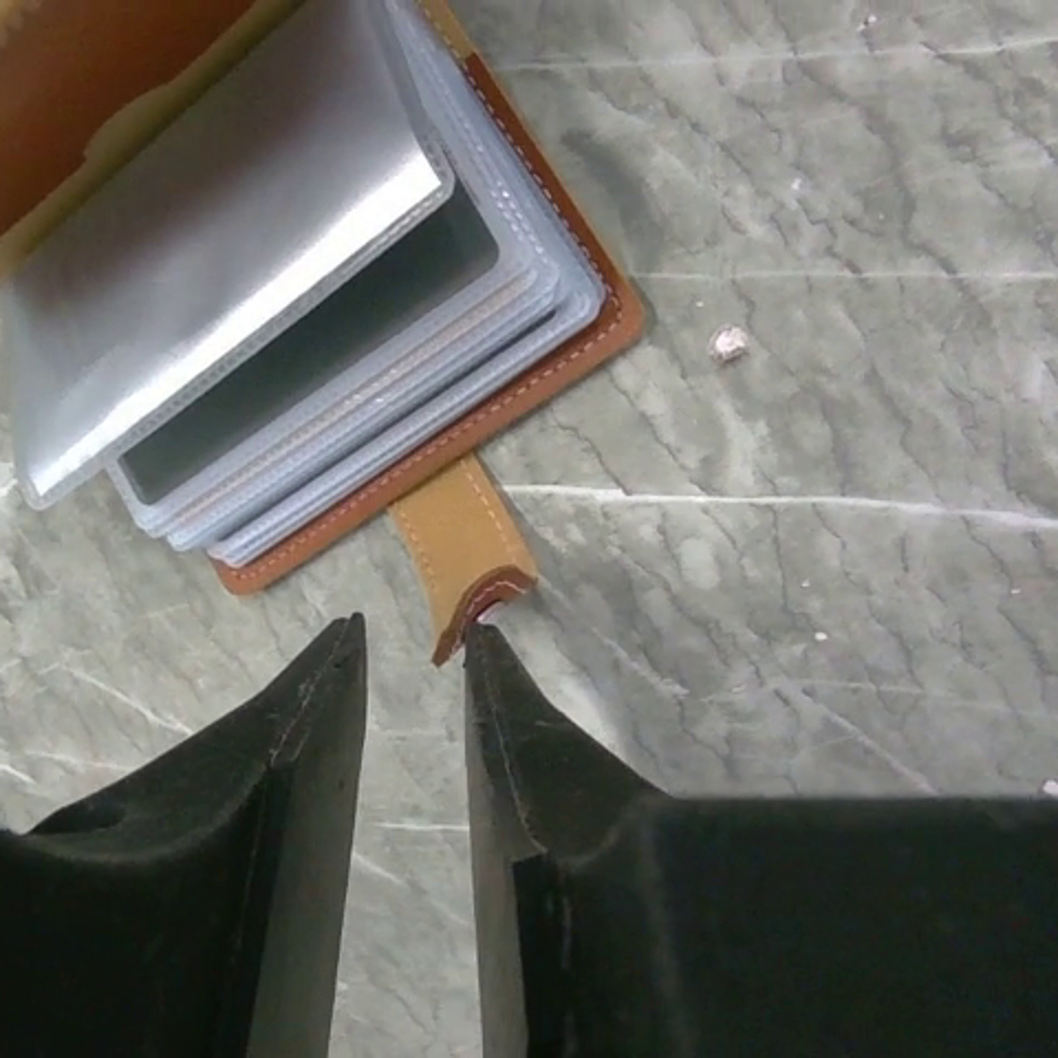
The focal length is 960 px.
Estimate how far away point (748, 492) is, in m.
0.174
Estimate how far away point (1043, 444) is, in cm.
15.7
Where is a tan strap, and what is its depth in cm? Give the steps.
Pixel: (459, 530)
Opposite edges: (419, 575), (517, 529)
Size in pixels = sqrt((517 - 419)^2 + (575 - 529)^2) = 108 px
Real size: about 2.2 cm
Distance from the camera = focal length * real size / size in pixels = 960 * 2.2 / 108 = 19.6 cm
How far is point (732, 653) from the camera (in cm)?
18.1
